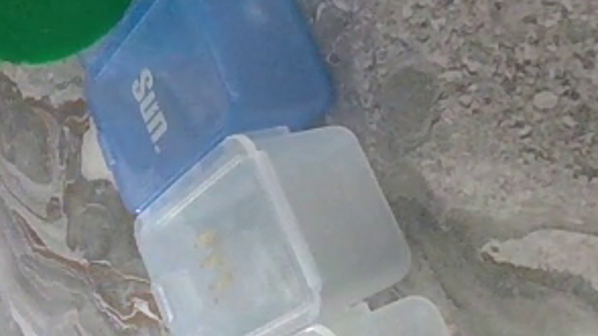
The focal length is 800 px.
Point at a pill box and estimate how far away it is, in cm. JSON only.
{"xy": [259, 227], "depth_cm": 11.3}
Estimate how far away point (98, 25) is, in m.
0.120
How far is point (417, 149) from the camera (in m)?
0.119
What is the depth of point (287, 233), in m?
0.110
